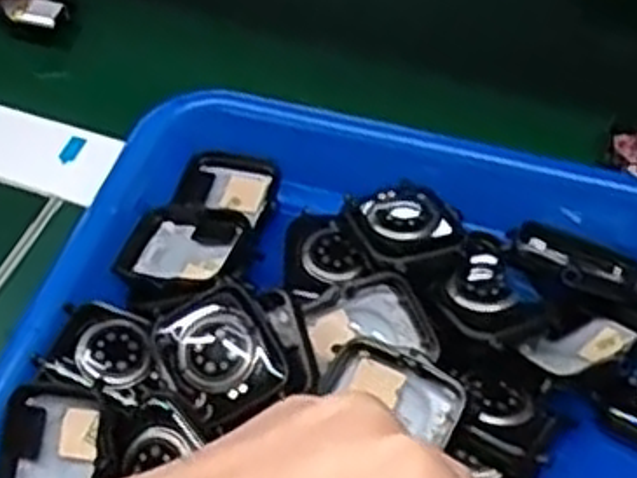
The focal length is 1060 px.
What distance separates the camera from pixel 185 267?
36.3cm

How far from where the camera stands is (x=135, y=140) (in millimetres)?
385

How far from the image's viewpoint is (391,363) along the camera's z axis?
12.79 inches

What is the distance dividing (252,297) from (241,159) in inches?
3.77

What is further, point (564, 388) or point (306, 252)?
point (306, 252)

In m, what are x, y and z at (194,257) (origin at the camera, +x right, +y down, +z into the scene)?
(-0.043, 0.006, 0.368)

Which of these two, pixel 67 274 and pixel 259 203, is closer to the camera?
pixel 67 274

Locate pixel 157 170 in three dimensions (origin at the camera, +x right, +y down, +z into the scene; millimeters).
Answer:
(-59, -26, 387)

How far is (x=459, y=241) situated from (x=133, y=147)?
12.3cm

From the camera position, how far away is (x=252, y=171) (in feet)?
1.339

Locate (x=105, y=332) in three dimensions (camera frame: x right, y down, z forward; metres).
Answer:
(-0.067, 0.030, 0.330)

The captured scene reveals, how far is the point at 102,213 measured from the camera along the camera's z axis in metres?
0.366

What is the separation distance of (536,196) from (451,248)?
6.7 centimetres

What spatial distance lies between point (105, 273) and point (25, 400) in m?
0.058

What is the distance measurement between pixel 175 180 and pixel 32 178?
8.9 cm

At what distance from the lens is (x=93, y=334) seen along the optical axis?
0.328m

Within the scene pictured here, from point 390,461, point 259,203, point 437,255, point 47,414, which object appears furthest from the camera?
point 259,203

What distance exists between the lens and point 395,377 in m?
0.327

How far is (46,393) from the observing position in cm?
31.7

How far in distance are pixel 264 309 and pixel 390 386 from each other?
0.148 feet

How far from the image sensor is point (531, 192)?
409mm

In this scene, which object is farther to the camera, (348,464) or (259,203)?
(259,203)

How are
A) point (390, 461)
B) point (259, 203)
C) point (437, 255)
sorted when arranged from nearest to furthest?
1. point (390, 461)
2. point (437, 255)
3. point (259, 203)
